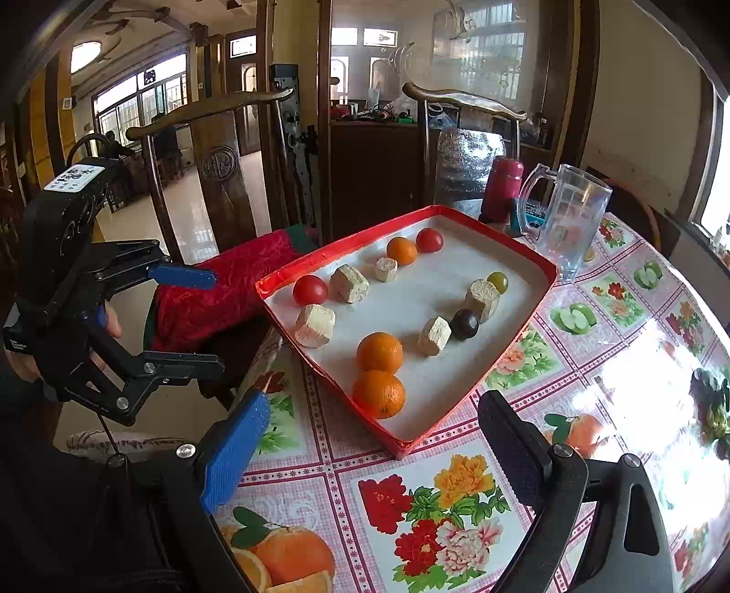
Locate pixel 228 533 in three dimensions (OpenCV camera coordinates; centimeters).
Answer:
(-9.3, 14.3, 12.2)

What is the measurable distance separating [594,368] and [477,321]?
15.0 centimetres

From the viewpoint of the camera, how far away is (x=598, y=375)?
0.218m

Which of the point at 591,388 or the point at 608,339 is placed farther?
the point at 608,339

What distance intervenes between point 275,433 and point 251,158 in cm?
398.6

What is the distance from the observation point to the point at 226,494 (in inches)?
2.48

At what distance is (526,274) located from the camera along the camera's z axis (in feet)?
1.059

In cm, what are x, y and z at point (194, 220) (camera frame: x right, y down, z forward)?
(-161.2, -85.0, 207.5)

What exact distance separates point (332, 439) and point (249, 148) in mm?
4120

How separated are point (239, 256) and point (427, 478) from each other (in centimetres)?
66.3

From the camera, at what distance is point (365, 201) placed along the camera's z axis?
1.204 meters

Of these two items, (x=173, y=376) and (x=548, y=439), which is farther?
(x=548, y=439)

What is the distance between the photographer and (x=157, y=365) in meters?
0.122

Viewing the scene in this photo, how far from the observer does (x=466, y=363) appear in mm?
230

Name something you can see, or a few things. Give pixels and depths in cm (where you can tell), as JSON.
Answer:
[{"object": "green fruit", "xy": [498, 282], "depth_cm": 28.1}, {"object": "red flask", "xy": [502, 189], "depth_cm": 46.3}, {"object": "dark fruit", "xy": [464, 324], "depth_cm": 23.7}, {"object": "clear plastic jug", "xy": [570, 219]}, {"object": "red-rimmed tray", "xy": [328, 248], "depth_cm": 29.8}, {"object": "flowered tablecloth", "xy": [456, 523], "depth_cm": 13.8}]

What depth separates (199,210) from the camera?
220.2cm

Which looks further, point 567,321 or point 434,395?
point 567,321

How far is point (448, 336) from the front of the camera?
230 millimetres
